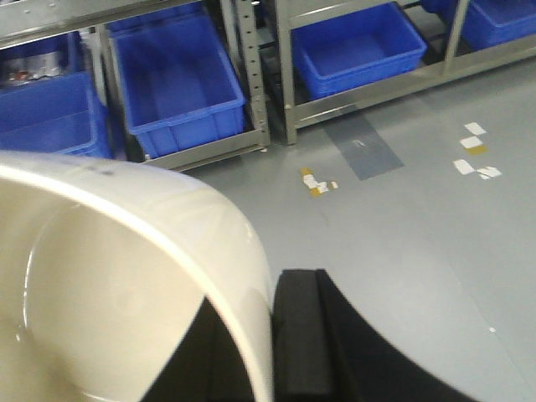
Not the length, the width: how wide is the large blue crate at column 182, row 98? Answer in feet.
Around 1.2 feet
